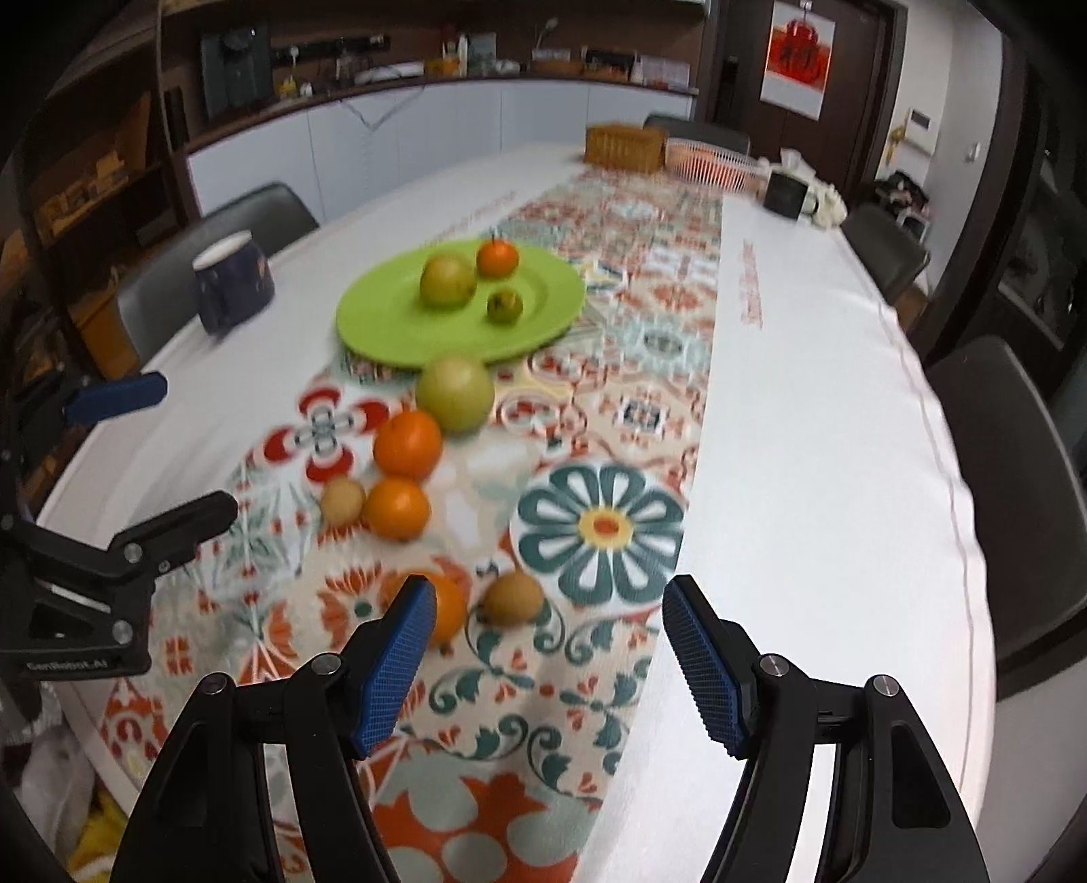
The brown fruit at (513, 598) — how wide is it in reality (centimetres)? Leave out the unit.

2.5

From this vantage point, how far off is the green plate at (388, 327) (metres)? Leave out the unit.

0.322

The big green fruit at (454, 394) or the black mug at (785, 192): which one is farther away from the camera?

black mug

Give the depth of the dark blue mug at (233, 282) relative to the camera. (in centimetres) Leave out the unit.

31.2

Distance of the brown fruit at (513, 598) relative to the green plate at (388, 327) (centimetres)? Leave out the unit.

25.7

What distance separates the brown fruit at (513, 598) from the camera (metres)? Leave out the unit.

0.178

